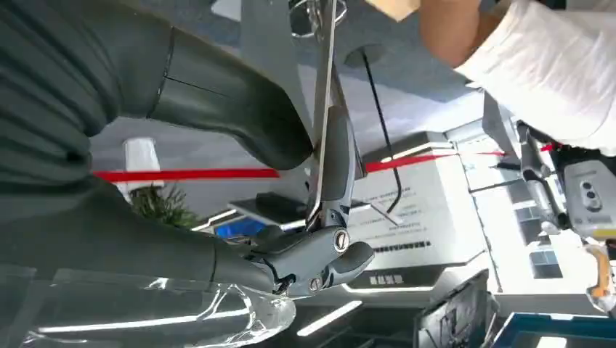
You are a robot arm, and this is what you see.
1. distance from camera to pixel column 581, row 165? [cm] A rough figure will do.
135 cm
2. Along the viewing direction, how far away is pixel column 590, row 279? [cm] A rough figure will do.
139 cm
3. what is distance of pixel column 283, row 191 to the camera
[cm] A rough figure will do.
116 cm
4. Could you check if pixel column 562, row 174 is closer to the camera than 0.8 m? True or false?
False
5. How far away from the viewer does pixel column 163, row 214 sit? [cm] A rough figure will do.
265 cm
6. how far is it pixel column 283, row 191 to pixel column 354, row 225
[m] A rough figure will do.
5.14 m
